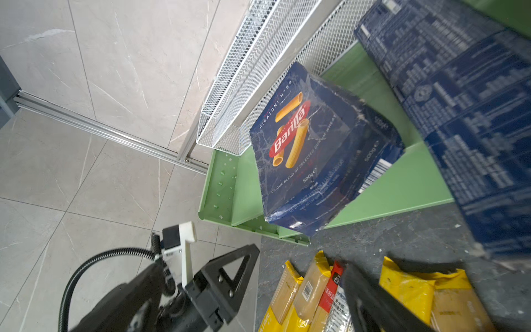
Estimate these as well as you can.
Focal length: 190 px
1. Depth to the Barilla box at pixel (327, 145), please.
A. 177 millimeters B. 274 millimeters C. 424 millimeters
A
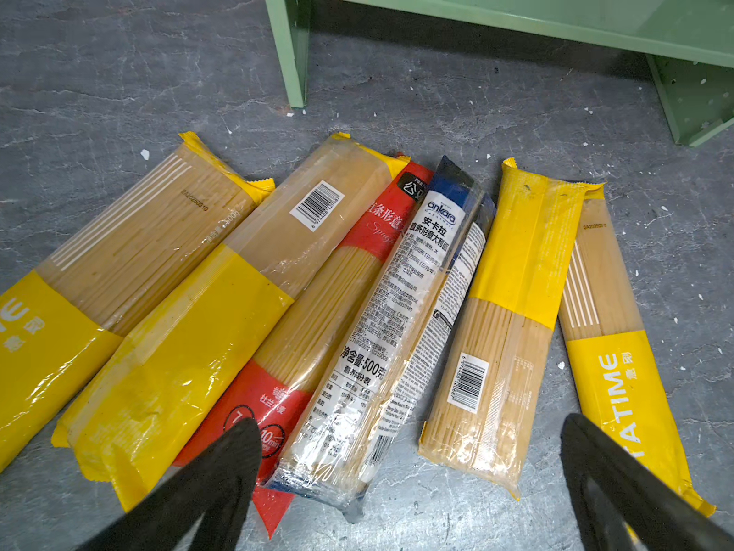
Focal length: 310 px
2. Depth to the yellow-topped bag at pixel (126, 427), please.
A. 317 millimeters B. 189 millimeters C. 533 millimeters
B
